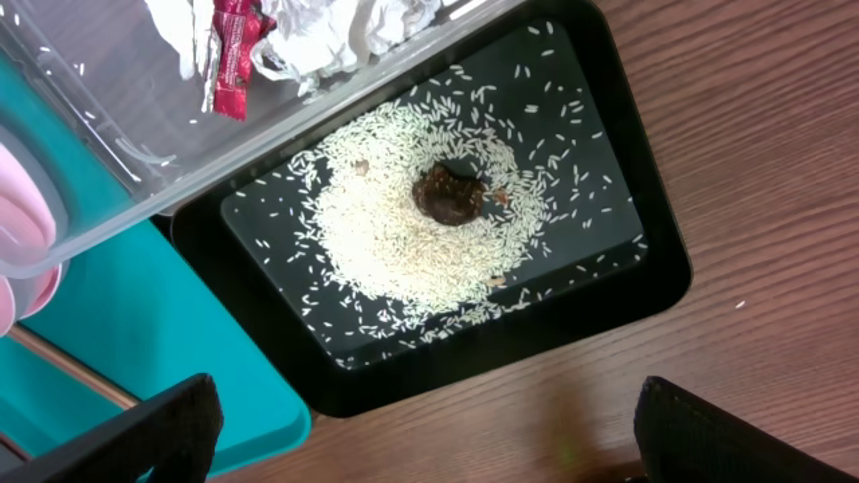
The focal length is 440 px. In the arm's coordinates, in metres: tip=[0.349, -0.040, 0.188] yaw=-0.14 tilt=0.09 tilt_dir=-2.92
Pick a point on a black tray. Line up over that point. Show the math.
Black tray: pixel (622, 297)
Spot straight below the gripper: (453, 158)
Error right in the picture ≈ 0.112 m
Error up in the picture ≈ -0.083 m
Picture right, in the arm's axes = (cos(yaw), sin(yaw)) = (cos(-0.14), sin(-0.14)) = (0.990, -0.140)
Picture up, in the arm's axes = (-sin(yaw), cos(yaw)) = (0.140, 0.990)
Move = error right × picture right + error up × picture up = 0.112 × (0.990, -0.140) + (-0.083) × (0.140, 0.990) = (0.099, -0.098) m
Goal = tip + move = (0.349, -0.040) + (0.099, -0.098) = (0.448, -0.138) m
Distance to move = √(0.099² + (-0.098)²) = 0.139 m
Lined up before the move (within 0.02 m)? 0.139 ≥ 0.02, so no
